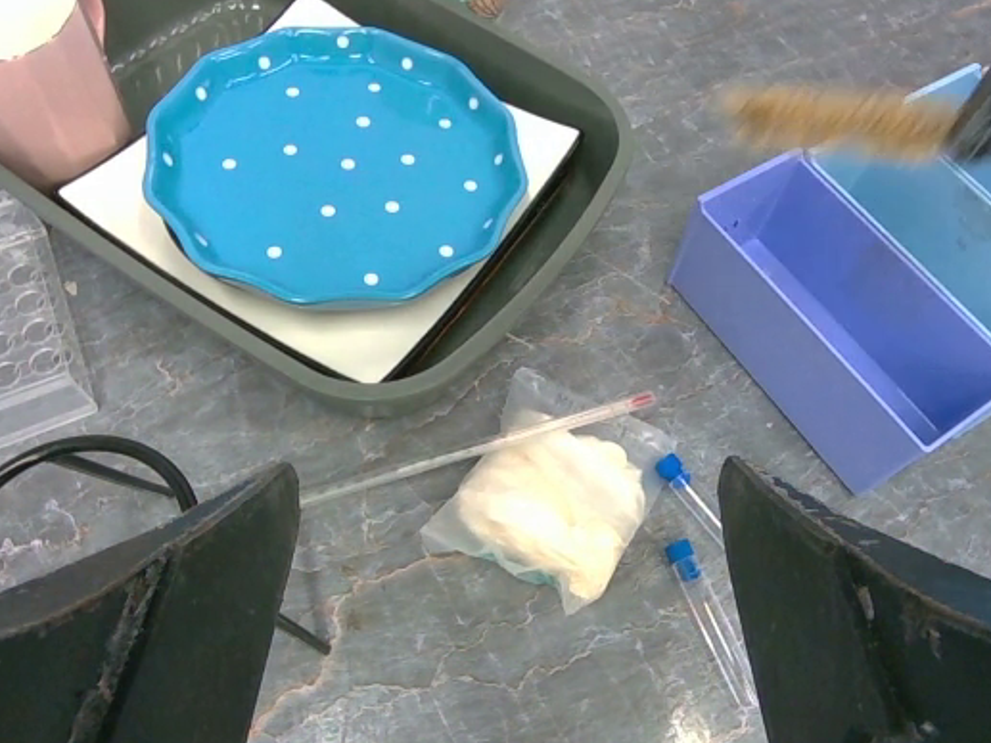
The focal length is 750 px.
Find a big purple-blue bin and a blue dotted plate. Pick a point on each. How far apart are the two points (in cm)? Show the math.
Big purple-blue bin: at (871, 360), depth ≈ 43.6 cm
Blue dotted plate: at (338, 169), depth ≈ 41.0 cm
Offset across the image ≈ 32.2 cm
Depth offset = 43.6 - 41.0 = 2.6 cm
Total distance = sqrt(offset across the image^2 + depth offset^2) = sqrt(32.2^2 + 2.6^2) = 32.3 cm
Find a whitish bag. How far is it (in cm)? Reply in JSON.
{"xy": [551, 508], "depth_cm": 35.4}
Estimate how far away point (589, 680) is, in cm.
34.9
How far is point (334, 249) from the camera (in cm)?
38.5
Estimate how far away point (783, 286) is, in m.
0.456
